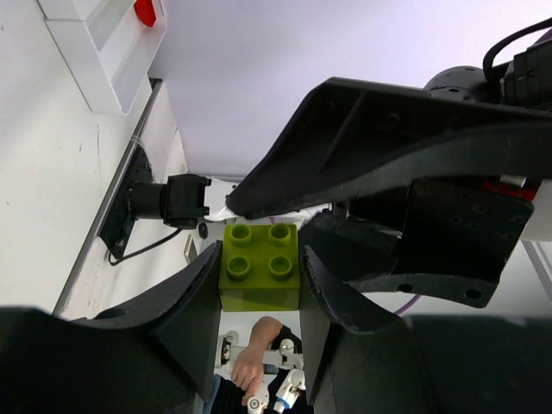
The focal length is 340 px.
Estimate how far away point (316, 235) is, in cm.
18.6
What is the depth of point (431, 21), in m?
0.589
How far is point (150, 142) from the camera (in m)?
0.657
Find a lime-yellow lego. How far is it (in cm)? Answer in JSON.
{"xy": [261, 265], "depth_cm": 12.9}
